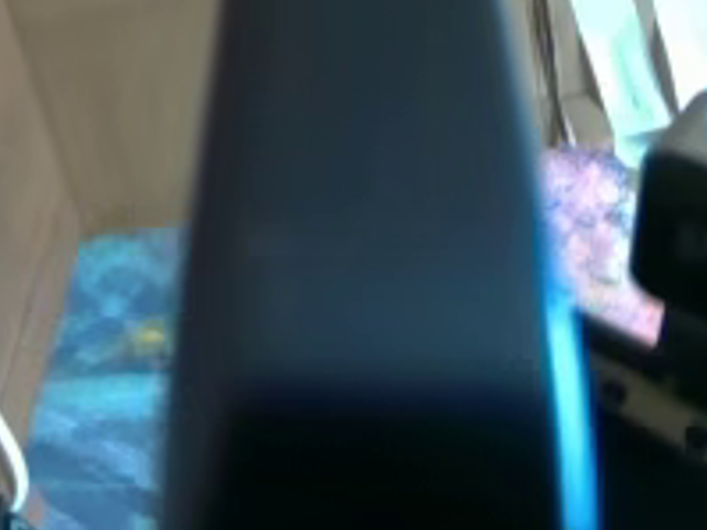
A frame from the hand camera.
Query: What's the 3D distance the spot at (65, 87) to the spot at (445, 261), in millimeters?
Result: 989
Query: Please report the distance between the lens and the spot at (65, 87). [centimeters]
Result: 99.2
